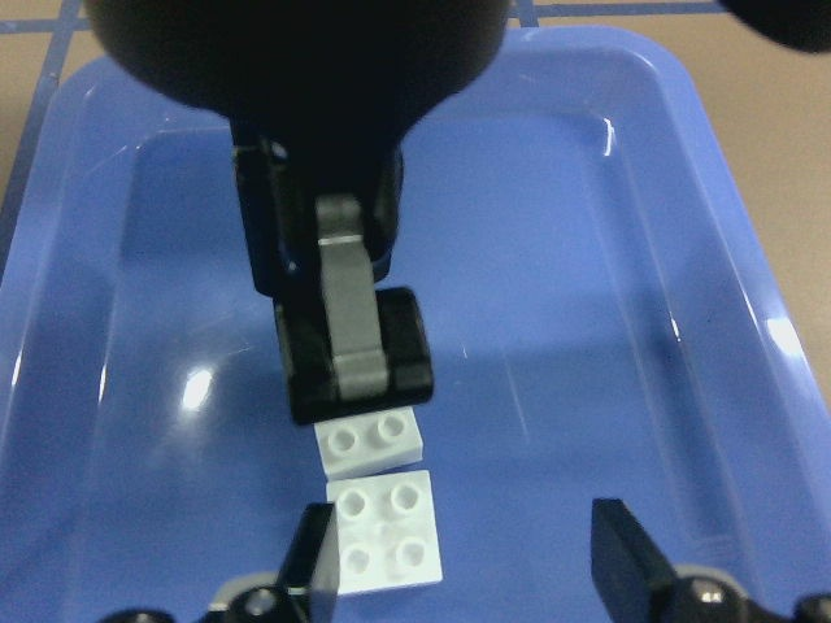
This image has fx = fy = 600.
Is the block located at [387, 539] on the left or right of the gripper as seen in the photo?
left
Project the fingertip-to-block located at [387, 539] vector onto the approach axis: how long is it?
18 mm
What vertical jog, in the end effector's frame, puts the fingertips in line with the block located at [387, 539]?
11 mm down
